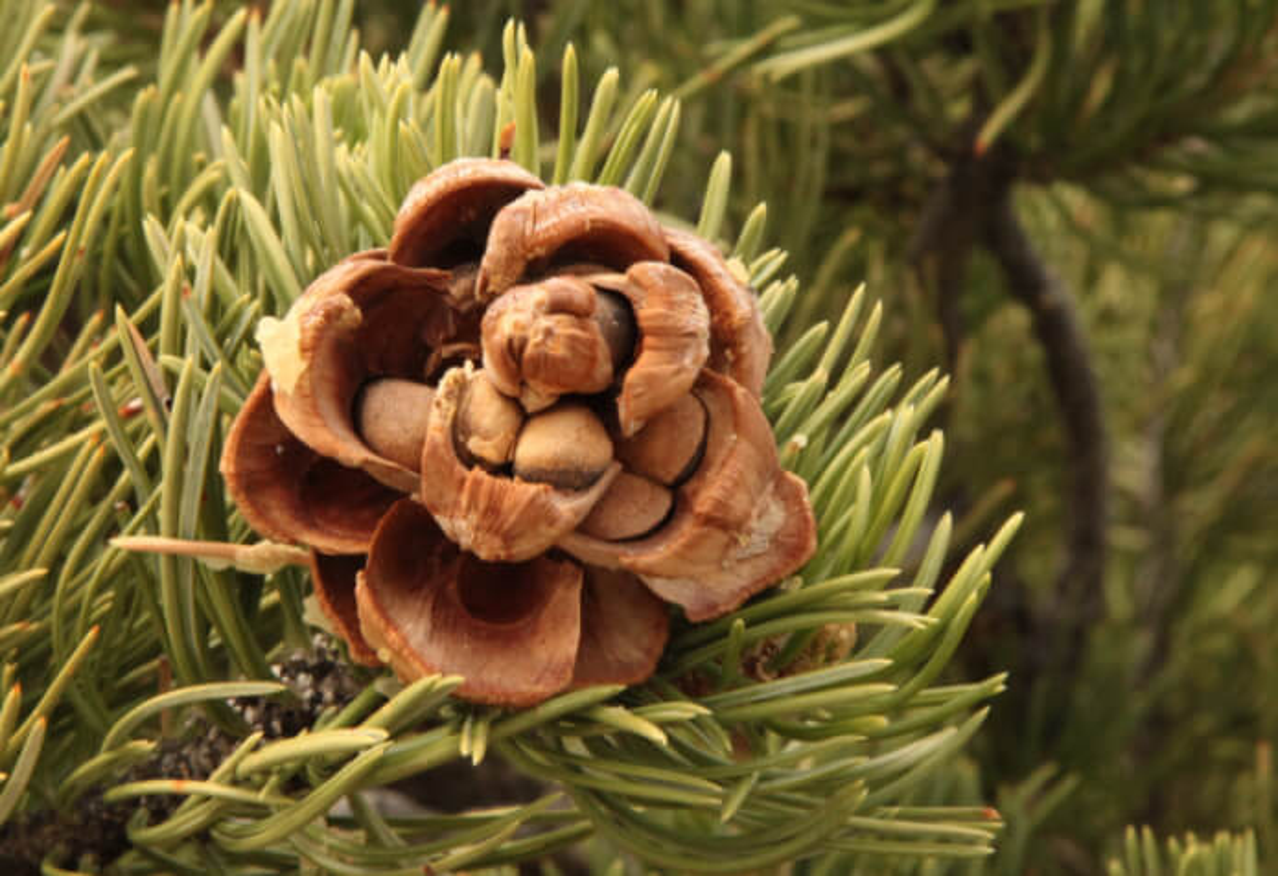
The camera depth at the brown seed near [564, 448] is 24.6 centimetres.
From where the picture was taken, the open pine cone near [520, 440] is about 24.7 centimetres away.
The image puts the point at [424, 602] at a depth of 25.3 centimetres.
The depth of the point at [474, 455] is 24.7 centimetres.
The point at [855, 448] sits 27.4 centimetres from the camera.
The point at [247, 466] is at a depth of 25.2 centimetres.
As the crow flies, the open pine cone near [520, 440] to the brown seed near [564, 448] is 0.5 centimetres.
